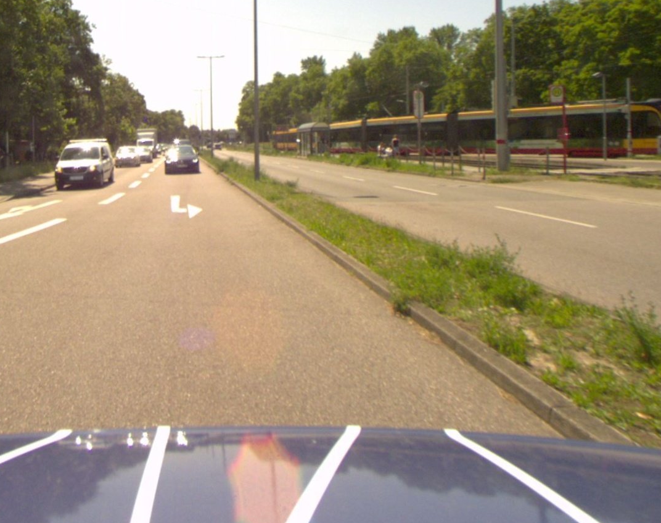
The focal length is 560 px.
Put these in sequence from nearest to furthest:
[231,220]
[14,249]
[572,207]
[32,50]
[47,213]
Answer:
[14,249] → [231,220] → [47,213] → [572,207] → [32,50]

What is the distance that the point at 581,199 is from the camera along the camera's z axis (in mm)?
17305

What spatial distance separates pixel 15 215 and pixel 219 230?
604 centimetres

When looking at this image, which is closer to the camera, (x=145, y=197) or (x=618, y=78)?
(x=145, y=197)

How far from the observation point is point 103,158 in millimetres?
19969

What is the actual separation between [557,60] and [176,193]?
57132 millimetres

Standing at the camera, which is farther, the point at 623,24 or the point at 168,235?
the point at 623,24

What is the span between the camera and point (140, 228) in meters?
10.6

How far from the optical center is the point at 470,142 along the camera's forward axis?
44.6 meters

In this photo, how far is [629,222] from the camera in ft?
42.7

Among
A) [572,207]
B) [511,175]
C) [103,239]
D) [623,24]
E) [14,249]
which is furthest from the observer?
[623,24]

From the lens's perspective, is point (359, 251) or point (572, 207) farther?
point (572, 207)

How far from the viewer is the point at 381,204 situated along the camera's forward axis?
49.2 feet

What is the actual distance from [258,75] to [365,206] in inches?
286

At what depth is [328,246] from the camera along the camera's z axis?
27.8ft

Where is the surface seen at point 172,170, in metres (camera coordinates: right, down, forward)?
(-7.85, -4.30, 27.14)

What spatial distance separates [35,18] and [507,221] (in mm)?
27447

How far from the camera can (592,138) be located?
38878 millimetres

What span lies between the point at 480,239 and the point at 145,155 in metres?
38.7

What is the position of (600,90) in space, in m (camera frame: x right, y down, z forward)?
(23.97, -16.35, 59.76)

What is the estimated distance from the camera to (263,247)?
28.8 feet

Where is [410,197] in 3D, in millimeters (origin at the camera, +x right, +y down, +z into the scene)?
(2027, -1794, 16856)

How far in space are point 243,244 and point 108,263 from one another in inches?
92.7
